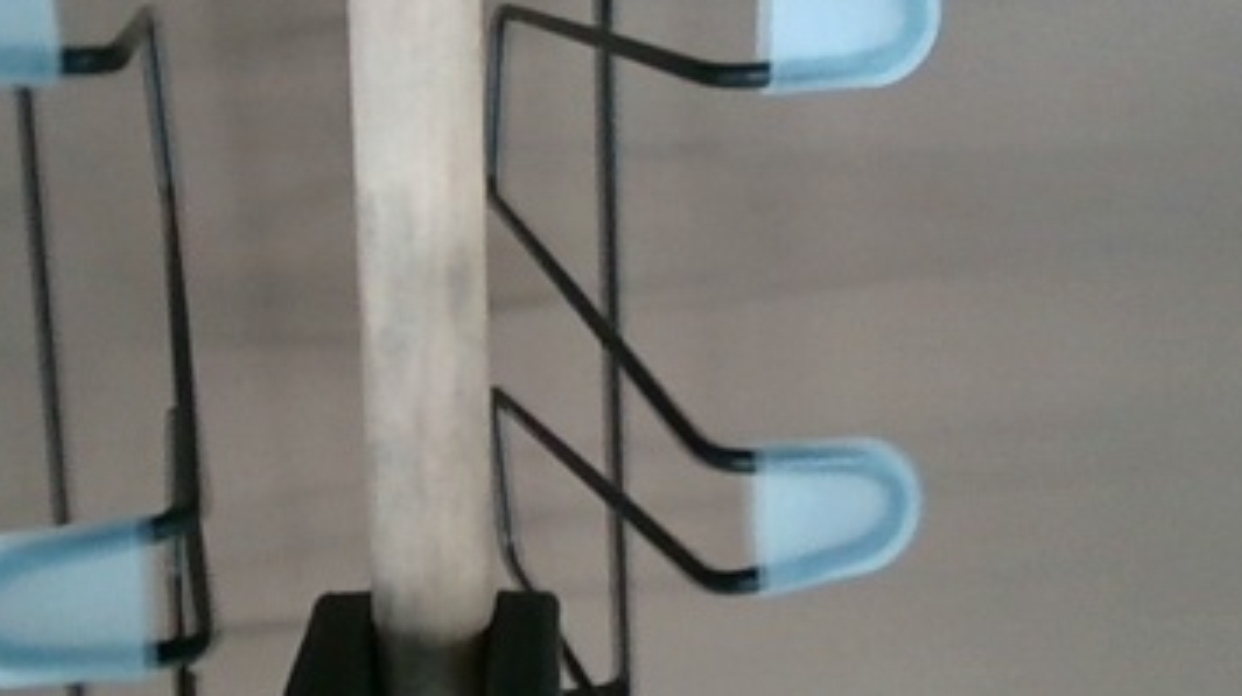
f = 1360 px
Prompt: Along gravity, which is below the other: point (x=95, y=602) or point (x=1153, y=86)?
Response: point (x=1153, y=86)

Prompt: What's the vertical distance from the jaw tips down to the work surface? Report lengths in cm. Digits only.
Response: 22.3

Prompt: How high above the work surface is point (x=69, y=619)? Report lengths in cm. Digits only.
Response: 22.2

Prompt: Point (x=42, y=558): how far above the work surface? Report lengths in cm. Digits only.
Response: 22.0

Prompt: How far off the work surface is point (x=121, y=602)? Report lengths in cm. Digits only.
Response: 22.0

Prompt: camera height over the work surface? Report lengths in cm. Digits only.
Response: 36.6

